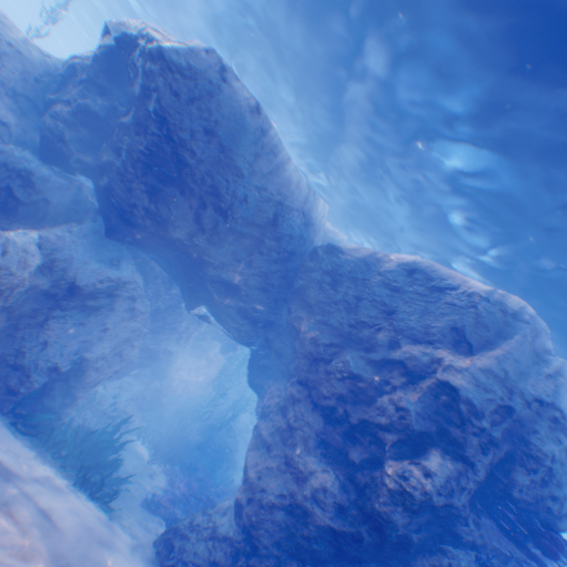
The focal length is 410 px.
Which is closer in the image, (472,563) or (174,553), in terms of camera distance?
(472,563)

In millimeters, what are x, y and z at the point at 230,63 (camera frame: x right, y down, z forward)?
(-2214, -9526, 19391)

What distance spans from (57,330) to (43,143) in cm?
376

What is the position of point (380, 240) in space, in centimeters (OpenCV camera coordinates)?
(473, -198, 1962)

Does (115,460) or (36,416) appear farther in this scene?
(115,460)

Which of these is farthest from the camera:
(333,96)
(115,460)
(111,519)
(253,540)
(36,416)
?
(333,96)

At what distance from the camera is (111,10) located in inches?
1144

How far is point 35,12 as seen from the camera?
196ft

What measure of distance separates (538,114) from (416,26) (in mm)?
3298

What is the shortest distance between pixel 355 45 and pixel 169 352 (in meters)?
10.5

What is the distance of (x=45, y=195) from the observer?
28.7 ft

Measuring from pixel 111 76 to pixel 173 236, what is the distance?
11.2 feet

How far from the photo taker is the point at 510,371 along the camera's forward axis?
7.33m

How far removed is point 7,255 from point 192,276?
3983mm

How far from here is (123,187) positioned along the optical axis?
8.49 meters

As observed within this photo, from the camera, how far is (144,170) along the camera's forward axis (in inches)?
329

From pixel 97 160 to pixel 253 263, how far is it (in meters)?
3.62

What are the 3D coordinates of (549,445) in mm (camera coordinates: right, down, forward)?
(4934, 3001, 6964)

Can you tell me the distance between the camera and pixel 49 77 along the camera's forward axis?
379 inches

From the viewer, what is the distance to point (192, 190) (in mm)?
8404

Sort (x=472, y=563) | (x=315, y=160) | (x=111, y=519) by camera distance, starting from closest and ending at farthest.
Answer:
1. (x=472, y=563)
2. (x=111, y=519)
3. (x=315, y=160)

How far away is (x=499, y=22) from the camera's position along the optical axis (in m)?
7.69

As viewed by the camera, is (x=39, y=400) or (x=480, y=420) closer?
(x=480, y=420)
